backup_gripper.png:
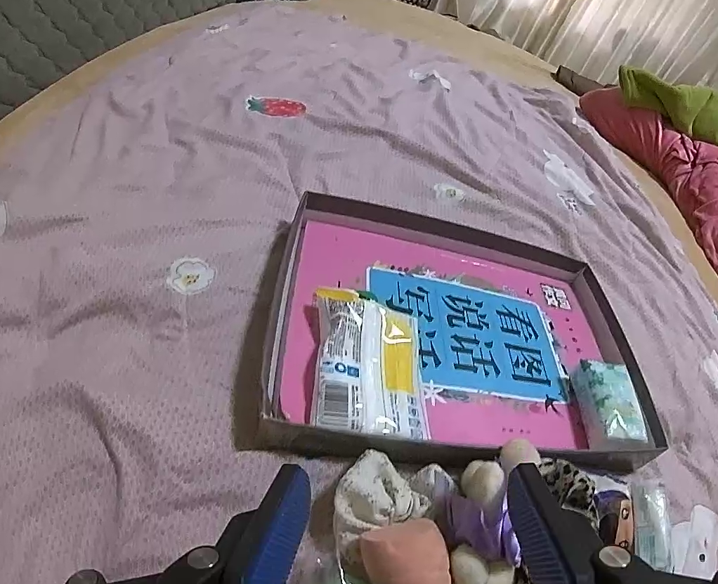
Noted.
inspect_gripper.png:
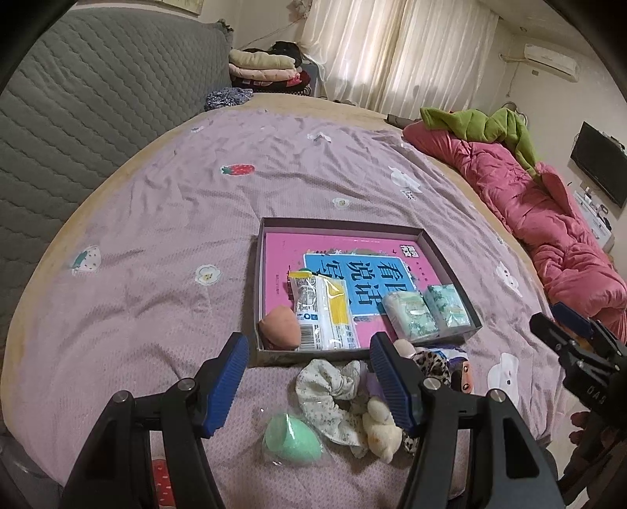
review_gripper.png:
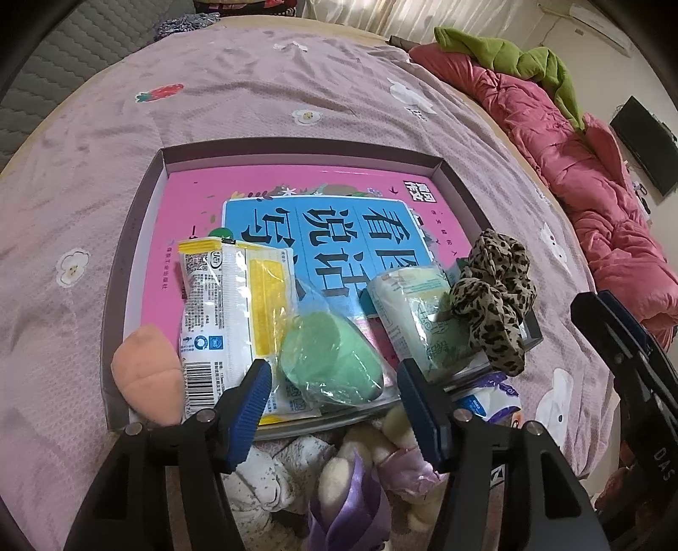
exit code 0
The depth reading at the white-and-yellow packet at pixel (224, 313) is 13.5 cm.
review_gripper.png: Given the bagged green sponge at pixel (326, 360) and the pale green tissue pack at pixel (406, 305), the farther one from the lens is the pale green tissue pack.
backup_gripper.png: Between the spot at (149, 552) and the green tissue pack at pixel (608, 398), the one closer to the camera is the spot at (149, 552).
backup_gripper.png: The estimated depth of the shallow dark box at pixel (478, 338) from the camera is 33.5 cm.
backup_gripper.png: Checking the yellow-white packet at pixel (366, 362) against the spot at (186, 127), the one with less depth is the yellow-white packet at pixel (366, 362).
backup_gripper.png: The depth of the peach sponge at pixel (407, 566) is 15.8 cm.
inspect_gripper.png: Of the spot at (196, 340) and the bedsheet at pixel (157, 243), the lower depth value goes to the spot at (196, 340).
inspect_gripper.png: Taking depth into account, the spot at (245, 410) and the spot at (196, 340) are 9.4 cm apart.
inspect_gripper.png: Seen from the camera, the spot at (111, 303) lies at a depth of 23.0 cm.
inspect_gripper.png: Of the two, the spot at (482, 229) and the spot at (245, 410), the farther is the spot at (482, 229).
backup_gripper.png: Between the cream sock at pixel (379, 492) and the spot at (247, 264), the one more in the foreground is the cream sock at pixel (379, 492).
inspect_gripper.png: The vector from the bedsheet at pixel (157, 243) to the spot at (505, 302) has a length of 64.4 cm.
